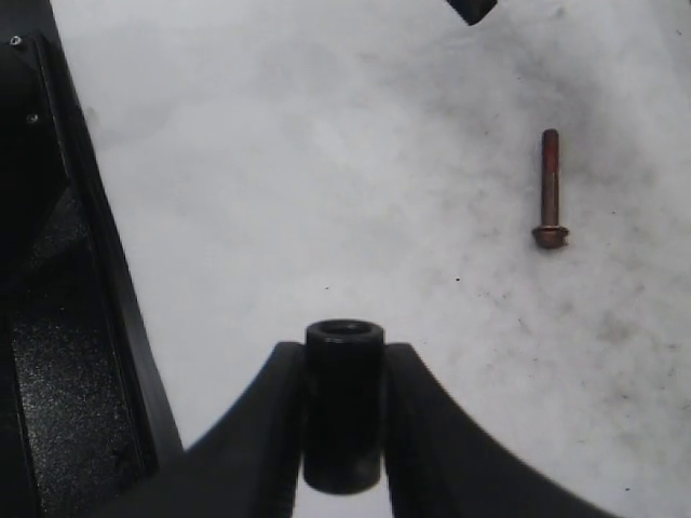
Input: What's the distance from my viewpoint to the surface at (499, 27) (centimetres)? Number only.
Output: 37
Input: how far is it the black sleeve located at (343, 405) to the bolt located at (550, 189)
[centimetres] Number only.
Output: 26
Input: How far is the black sleeve located at (343, 405) from me, looking through this camera (centimetres)? Number only.
Output: 11
Input: Estimate how far from the lens the bolt located at (550, 189) is. [centimetres] Number only.
Output: 33
Input: Tell which is farther away: the surface at (434, 485) or the surface at (50, 404).
Output: surface at (50, 404)
